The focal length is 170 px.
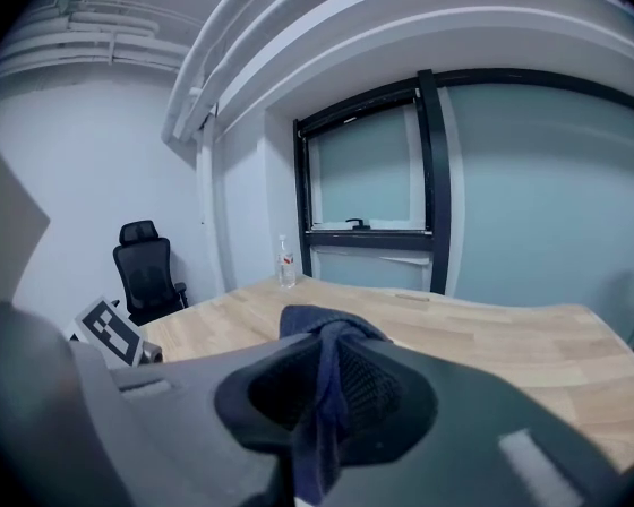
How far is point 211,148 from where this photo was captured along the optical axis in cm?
121.4

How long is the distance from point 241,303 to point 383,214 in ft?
2.837

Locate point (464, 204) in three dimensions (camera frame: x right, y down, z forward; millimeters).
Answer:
(728, -245, 658)

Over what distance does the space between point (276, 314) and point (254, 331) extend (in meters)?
0.100

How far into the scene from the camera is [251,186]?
114.4cm

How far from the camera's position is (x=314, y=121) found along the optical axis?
103.1cm

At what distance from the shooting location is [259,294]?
692 mm

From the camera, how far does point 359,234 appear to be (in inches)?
39.85

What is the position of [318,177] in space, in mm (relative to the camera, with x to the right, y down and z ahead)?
(7, -558, 1187)

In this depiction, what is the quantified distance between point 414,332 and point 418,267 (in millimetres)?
601

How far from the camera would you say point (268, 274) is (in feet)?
3.909

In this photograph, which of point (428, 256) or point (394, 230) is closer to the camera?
point (428, 256)

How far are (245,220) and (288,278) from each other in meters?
0.794

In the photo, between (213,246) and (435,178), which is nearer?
(435,178)

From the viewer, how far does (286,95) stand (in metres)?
0.803

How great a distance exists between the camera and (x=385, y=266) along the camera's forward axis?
3.242ft

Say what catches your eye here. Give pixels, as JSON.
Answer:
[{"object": "cloth", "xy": [322, 414]}]

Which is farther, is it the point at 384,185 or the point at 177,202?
the point at 177,202
